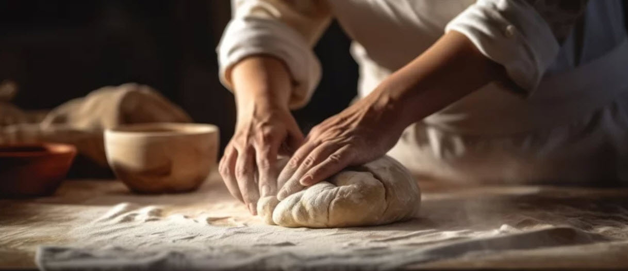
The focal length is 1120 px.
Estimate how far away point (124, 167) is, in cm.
182.3
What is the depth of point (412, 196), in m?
1.57
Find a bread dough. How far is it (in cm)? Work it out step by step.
Position in the image: (349, 198)
Edges: (260, 215), (418, 187)
Span in pixels = √((418 − 260)² + (215 − 187)²) = 160 px
True span ≈ 22.0 cm
Depth = focal length × true span / span in pixels = 1120 × 22.0 / 160 = 154.0 cm
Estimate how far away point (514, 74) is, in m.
1.62
